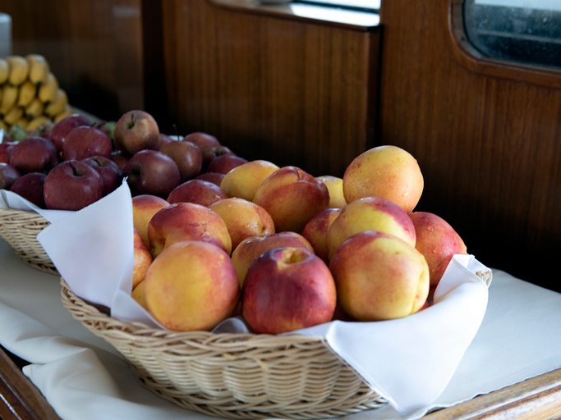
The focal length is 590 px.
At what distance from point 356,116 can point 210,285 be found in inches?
27.7

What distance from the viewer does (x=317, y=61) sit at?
1.21 meters

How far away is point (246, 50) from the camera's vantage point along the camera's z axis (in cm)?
138

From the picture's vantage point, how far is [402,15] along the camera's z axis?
41.3 inches

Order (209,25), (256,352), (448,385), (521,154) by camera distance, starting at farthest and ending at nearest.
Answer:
(209,25) > (521,154) > (448,385) > (256,352)

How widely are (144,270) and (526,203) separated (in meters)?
0.61

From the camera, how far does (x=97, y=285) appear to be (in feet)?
1.97

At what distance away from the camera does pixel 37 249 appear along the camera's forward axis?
0.88 meters

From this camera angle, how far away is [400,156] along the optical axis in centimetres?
70

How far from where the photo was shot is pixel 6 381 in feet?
2.09

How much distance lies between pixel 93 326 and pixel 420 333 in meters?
0.31

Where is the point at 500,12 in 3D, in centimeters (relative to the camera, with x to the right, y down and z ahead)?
(35, -31, 93)

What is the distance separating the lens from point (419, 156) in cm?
108

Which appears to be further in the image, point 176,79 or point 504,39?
point 176,79

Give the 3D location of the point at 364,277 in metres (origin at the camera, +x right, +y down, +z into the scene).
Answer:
(0.08, 0.06, 0.54)

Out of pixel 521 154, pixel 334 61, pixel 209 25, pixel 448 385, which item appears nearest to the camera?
pixel 448 385

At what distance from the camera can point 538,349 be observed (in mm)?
696

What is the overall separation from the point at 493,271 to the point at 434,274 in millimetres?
314

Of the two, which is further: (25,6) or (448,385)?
(25,6)

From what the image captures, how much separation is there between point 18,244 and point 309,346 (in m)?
0.60

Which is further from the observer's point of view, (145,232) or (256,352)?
(145,232)

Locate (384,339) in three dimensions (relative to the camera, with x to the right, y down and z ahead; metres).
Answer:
(0.09, 0.11, 0.51)

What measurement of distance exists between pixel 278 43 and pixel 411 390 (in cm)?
93
